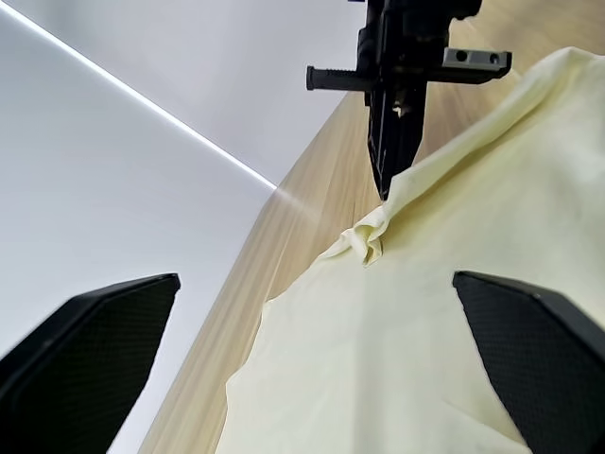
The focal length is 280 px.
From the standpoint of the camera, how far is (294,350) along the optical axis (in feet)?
0.994

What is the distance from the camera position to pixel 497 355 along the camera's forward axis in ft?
0.251

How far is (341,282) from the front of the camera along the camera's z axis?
29.5 cm

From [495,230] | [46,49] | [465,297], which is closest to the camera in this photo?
[465,297]

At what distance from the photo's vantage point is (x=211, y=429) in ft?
1.228

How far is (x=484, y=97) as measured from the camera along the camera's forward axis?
254mm

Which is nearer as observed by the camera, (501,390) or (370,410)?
(501,390)

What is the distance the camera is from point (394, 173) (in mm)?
213

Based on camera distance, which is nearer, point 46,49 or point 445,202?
point 445,202

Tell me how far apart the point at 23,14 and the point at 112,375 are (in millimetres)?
1384

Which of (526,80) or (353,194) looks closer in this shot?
(526,80)

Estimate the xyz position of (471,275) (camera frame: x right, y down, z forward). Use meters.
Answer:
(0.052, 0.010, 0.089)

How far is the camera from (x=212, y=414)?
15.73 inches

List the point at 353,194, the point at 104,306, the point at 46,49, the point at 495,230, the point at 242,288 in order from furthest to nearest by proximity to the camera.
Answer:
the point at 46,49, the point at 242,288, the point at 353,194, the point at 495,230, the point at 104,306

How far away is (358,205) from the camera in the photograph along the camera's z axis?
0.373 meters

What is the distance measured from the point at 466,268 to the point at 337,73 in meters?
0.168

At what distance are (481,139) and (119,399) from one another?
0.837 feet

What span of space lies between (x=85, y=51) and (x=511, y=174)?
1.252 meters

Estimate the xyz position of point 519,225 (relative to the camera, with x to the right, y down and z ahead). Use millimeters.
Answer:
(122, -11, 164)

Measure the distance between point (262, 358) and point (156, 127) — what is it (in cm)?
93.4

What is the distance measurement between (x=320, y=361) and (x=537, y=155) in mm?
219

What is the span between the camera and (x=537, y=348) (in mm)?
63

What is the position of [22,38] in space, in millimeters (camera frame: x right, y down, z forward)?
(-862, -626, 833)
